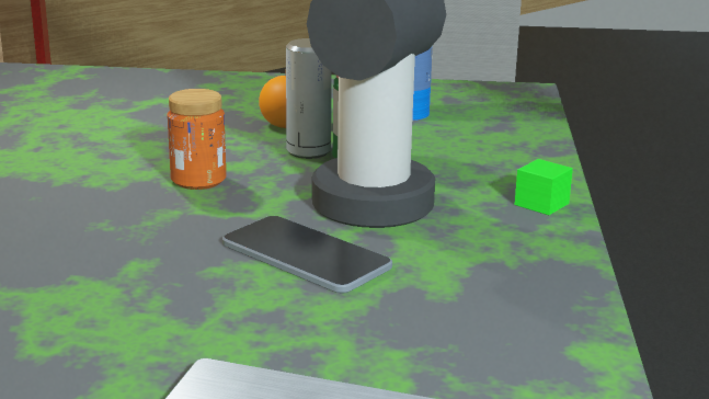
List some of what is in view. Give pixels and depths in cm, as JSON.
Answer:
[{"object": "phone", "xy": [308, 253], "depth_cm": 97.9}, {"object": "can", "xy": [307, 102], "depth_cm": 120.6}, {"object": "cube", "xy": [542, 186], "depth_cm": 108.6}, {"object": "jar", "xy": [196, 138], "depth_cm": 111.3}]

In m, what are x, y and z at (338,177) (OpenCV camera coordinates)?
(-0.017, -0.023, 1.088)

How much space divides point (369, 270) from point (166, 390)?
0.245 m

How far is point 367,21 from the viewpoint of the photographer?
3.216 feet

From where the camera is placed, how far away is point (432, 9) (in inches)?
40.54

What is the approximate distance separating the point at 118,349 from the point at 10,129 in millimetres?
585

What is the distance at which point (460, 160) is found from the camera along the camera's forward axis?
124.0 cm

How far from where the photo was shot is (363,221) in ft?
3.445

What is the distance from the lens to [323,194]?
1065 mm

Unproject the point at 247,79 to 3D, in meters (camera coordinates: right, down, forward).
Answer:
(-0.159, -0.177, 1.542)

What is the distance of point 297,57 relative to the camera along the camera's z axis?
1.188 meters

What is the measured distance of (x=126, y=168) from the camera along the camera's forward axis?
3.933 ft

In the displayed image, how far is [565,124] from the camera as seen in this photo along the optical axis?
4.496 ft

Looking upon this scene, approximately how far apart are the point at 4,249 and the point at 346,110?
0.359 metres
